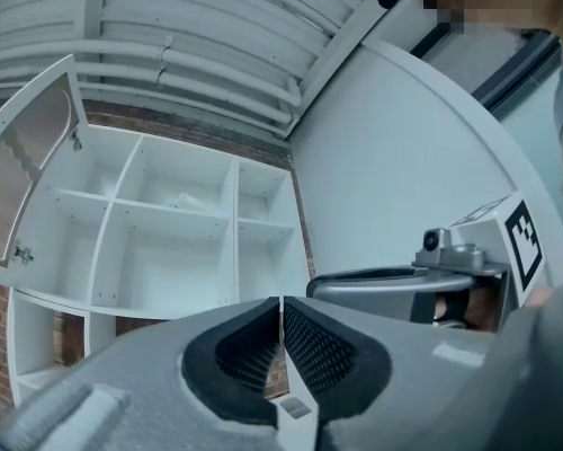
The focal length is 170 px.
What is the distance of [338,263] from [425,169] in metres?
0.65

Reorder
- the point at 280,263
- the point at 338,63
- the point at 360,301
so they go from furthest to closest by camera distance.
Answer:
the point at 338,63 > the point at 280,263 > the point at 360,301

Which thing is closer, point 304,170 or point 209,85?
point 209,85

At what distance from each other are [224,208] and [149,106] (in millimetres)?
1087

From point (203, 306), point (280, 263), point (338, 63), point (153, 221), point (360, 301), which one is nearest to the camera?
point (360, 301)

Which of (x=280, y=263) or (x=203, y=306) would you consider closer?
(x=203, y=306)

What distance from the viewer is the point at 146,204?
45.4 cm

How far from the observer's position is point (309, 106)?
130.8 centimetres

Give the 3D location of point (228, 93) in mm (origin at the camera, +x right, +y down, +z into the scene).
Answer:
(-360, -874, 917)

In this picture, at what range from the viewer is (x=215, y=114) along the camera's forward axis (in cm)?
111.3

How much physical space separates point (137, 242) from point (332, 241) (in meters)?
0.99

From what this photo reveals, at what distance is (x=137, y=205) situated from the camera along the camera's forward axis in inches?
17.23

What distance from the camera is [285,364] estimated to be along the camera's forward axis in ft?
2.43

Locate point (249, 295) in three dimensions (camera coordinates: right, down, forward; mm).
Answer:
(-145, 320, 740)

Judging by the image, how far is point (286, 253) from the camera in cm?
77.1

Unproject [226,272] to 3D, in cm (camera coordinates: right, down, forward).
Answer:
(-18.7, 16.2, 56.3)

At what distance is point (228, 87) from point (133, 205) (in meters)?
1.07

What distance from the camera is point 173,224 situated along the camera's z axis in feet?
1.90

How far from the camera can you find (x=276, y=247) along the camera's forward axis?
846 mm

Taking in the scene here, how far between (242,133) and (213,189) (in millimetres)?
708

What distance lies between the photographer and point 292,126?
1.24 m

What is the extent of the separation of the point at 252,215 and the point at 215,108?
0.84 m

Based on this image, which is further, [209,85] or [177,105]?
[177,105]
